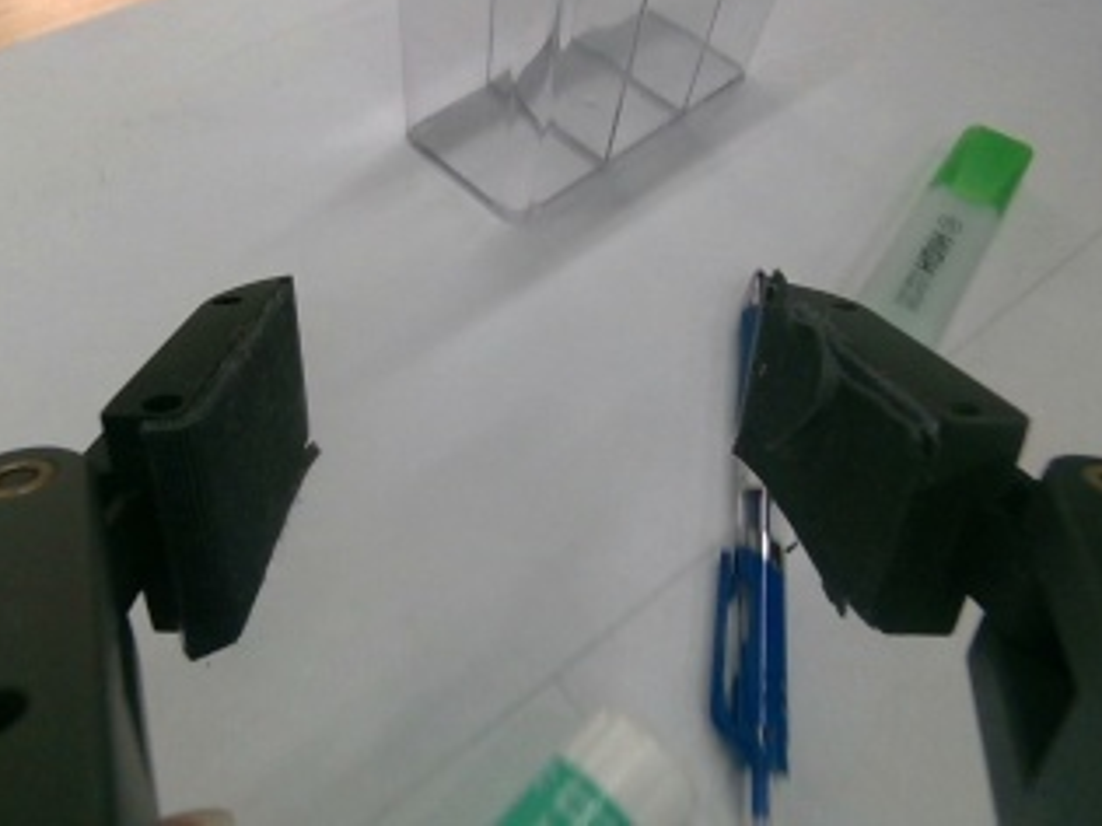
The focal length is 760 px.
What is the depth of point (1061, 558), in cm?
6.6
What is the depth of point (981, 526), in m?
0.078
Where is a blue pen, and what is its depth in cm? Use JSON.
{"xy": [753, 652], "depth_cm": 17.0}
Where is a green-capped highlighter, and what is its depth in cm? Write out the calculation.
Pixel: (949, 232)
Endpoints: (912, 210), (984, 247)
Apparent size = sqrt((984 - 912)**2 + (247 - 210)**2) = 81 px
True size ~ 2.4 cm
Depth = focal length * true size / apparent size = 760 * 2.4 / 81 = 22.5 cm
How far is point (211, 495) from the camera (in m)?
0.080
